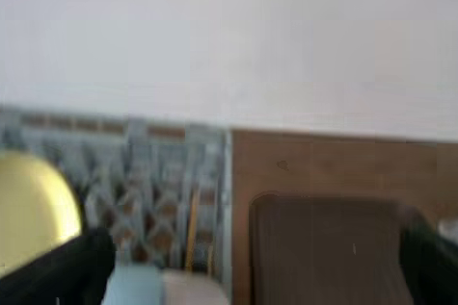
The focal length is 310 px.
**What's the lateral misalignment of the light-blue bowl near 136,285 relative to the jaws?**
10.1 cm left.

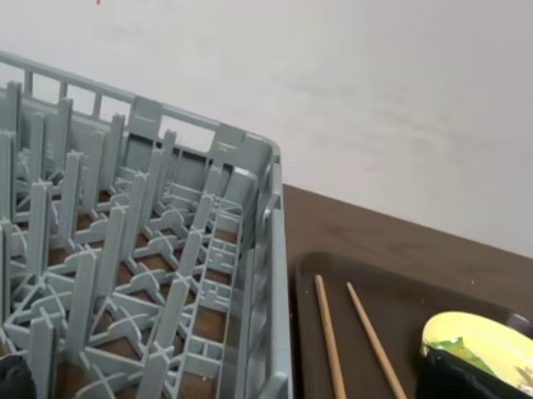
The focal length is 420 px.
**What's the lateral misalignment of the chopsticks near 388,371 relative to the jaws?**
14.0 cm right.

